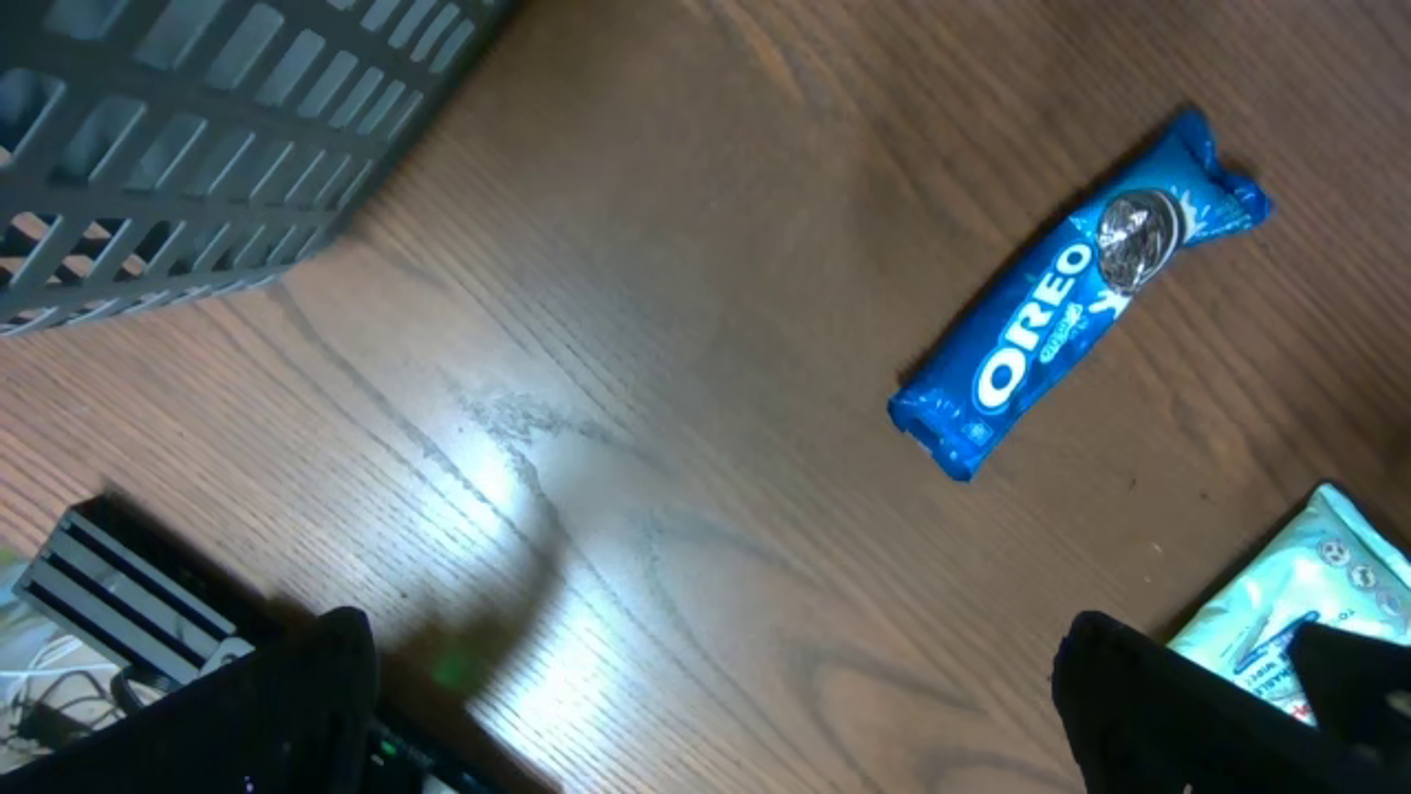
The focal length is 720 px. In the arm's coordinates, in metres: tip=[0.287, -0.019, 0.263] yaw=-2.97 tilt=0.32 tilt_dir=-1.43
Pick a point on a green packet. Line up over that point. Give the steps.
Green packet: at (1330, 574)
Spot straight below the gripper: (701, 390)
Offset right in the picture ~ 0.334 m
Offset up in the picture ~ -0.093 m
Picture right, in the arm's axes = (cos(yaw), sin(yaw)) = (cos(-2.97), sin(-2.97)) = (-0.985, -0.171)
Picture up, in the arm's axes = (-sin(yaw), cos(yaw)) = (0.171, -0.985)
Move = offset right * picture right + offset up * picture up = 0.334 * (-0.985, -0.171) + (-0.093) * (0.171, -0.985) = (-0.345, 0.034) m
Target = tip + move = (0.287, -0.019) + (-0.345, 0.034) = (-0.058, 0.015) m
Distance to move = sqrt((-0.345)**2 + 0.034**2) = 0.347 m
Lined up already (within 0.02 m)? 0.347 >= 0.02, so no
